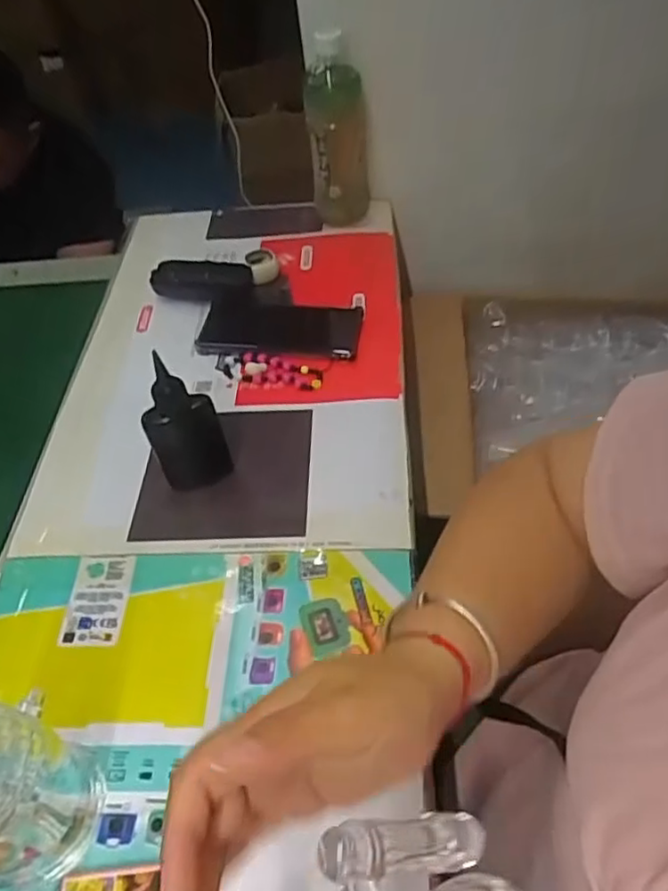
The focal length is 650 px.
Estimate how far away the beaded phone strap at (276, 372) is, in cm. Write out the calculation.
Edges: (216, 364), (323, 377)
Physical size ≈ 10.5 cm
Apparent size = √((323 − 216)² + (377 − 364)²) = 108 px
Depth = focal length × physical size ÷ apparent size = 650 × 10.5 ÷ 108 = 63.2 cm
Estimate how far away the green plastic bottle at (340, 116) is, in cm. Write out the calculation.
Edges: (325, 30), (348, 226)
Physical size ≈ 22.6 cm
Apparent size = √((348 − 325)² + (226 − 30)²) = 197 px
Depth = focal length × physical size ÷ apparent size = 650 × 22.6 ÷ 197 = 74.6 cm
